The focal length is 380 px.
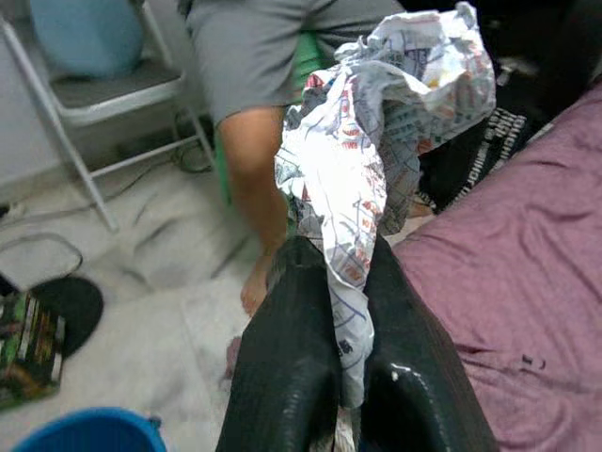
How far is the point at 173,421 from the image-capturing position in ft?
2.638

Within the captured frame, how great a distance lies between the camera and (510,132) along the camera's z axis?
1.032m

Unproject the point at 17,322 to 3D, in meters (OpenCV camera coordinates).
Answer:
(-0.602, 0.208, 0.815)

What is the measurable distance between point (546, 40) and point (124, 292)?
123.9 cm

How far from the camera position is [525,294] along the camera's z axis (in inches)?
18.40

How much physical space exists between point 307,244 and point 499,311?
0.450m

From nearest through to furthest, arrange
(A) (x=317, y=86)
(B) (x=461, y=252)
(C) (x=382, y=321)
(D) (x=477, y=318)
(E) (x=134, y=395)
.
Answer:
(C) (x=382, y=321) → (A) (x=317, y=86) → (D) (x=477, y=318) → (B) (x=461, y=252) → (E) (x=134, y=395)

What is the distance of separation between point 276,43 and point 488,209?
49.1cm

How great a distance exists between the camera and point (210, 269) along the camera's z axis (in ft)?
3.500

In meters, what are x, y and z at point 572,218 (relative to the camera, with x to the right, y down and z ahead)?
(0.399, -0.008, 0.559)

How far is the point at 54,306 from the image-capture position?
98.4 cm

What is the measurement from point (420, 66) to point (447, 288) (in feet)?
1.461

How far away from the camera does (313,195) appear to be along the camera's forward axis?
2.55 inches

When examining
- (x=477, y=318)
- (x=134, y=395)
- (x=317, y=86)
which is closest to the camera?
(x=317, y=86)

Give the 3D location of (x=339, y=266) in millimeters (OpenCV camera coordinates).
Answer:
(6, 7, 60)

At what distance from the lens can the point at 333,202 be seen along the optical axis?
63mm

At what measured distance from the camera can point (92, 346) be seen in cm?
92.5

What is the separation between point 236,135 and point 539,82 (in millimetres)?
803

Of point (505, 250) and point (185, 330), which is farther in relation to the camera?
point (185, 330)

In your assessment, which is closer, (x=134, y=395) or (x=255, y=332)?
(x=255, y=332)

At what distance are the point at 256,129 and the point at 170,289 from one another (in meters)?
0.553

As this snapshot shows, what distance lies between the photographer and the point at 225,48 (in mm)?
707

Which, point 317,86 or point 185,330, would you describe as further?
point 185,330
